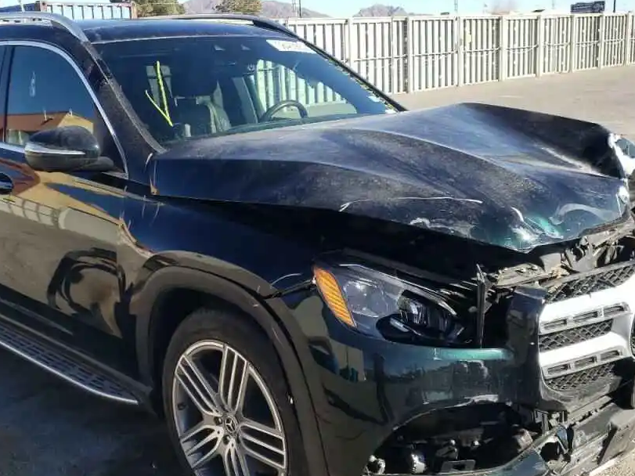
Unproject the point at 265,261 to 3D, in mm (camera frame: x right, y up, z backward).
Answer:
(-175, -81, -2638)

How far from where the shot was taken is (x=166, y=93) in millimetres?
3598

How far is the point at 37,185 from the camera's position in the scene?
367cm

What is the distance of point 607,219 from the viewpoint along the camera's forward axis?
112 inches

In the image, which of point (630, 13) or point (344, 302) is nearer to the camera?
point (344, 302)

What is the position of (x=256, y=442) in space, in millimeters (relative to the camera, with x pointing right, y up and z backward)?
(-224, -752, -2851)

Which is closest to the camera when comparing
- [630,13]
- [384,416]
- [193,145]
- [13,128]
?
[384,416]

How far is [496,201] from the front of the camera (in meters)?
2.65

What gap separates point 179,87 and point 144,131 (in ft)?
1.39

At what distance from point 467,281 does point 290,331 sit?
1.92ft

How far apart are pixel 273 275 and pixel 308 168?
1.42 feet

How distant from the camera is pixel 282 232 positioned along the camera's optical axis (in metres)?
2.68

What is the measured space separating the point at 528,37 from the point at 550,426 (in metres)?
32.3

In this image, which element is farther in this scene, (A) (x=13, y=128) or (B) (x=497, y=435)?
(A) (x=13, y=128)

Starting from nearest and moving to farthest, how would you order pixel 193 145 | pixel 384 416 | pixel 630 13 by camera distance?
pixel 384 416 → pixel 193 145 → pixel 630 13

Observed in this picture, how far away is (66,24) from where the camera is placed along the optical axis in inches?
149

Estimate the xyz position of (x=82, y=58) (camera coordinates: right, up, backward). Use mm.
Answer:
(-1090, 834, -3589)

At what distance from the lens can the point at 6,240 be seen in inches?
156

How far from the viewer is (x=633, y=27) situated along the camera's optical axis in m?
41.2

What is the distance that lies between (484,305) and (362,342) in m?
0.39

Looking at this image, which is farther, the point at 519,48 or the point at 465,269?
the point at 519,48

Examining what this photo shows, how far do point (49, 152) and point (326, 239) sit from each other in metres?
1.34

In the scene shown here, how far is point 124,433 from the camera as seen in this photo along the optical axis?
12.6ft
